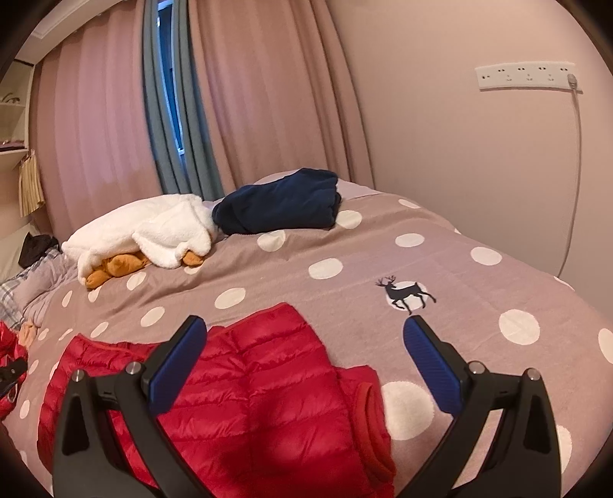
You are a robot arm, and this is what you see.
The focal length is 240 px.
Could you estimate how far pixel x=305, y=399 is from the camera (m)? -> 0.151 metres
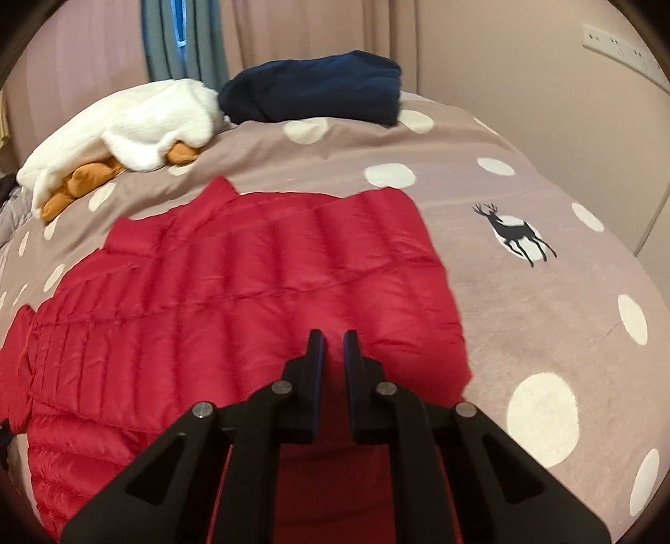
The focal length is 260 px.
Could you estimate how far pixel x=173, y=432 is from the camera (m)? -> 0.053 metres
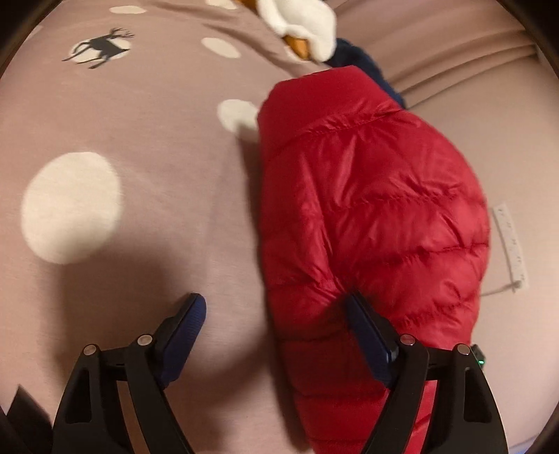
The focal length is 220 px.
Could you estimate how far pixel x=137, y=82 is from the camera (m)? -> 0.107 metres
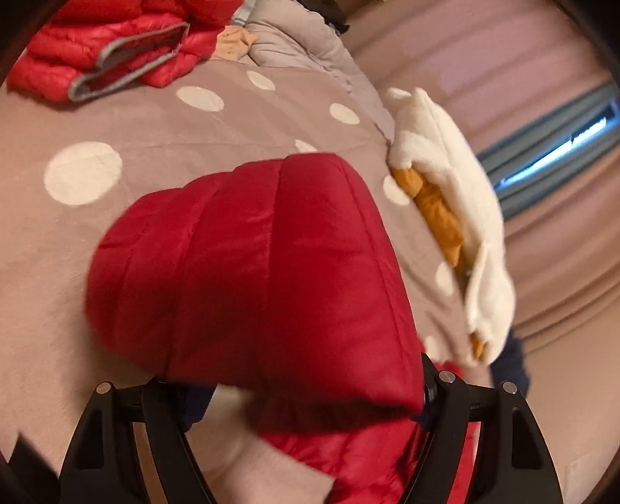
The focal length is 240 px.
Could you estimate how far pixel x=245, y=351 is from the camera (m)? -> 0.069 metres
